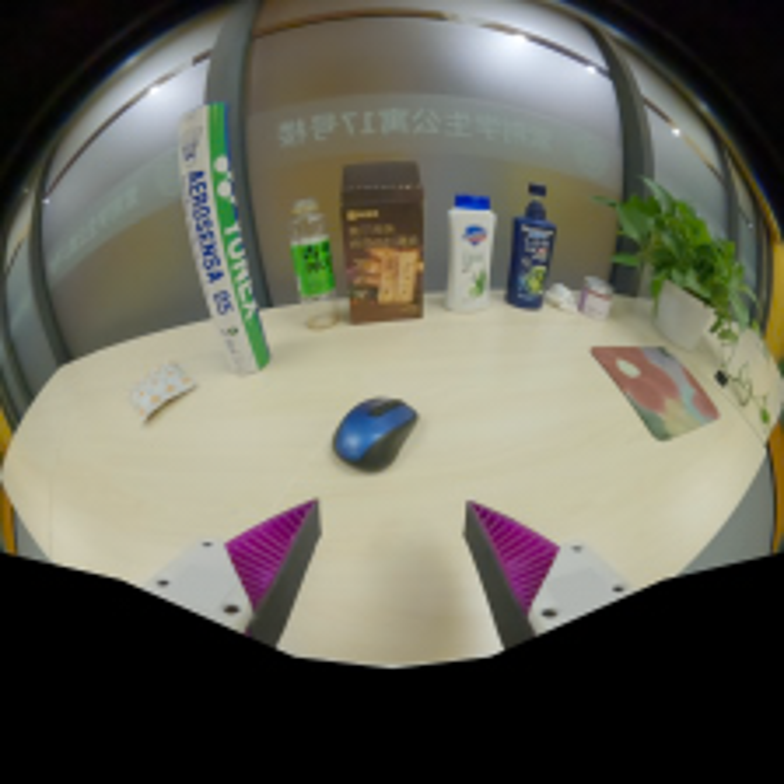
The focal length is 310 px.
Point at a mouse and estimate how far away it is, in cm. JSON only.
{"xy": [372, 435], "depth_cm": 26.5}
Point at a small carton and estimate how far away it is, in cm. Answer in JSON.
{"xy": [383, 201], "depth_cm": 36.4}
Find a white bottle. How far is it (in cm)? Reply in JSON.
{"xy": [470, 222], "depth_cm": 40.6}
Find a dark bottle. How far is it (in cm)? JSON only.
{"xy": [533, 232], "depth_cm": 42.3}
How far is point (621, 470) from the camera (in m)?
0.25
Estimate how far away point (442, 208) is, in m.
0.56
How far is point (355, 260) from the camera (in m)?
0.42
